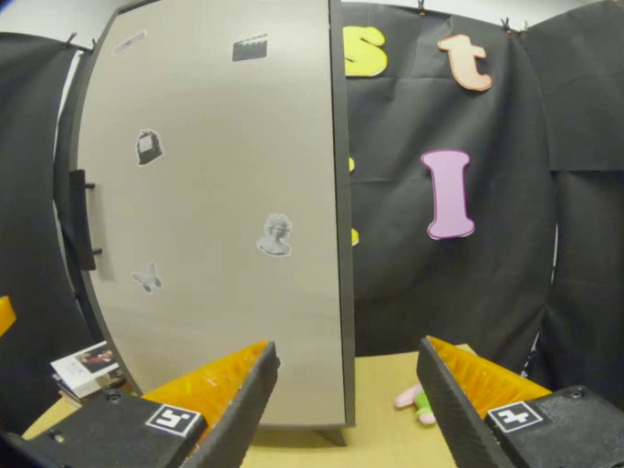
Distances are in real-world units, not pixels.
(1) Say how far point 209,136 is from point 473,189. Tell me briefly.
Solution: About 86.4 cm, straight-line.
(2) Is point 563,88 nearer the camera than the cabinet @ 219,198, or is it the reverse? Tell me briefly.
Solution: the cabinet @ 219,198
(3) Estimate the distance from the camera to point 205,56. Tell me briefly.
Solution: Roughly 26.1 cm from the viewpoint.
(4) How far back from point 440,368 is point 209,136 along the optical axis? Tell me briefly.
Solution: by 17.4 cm
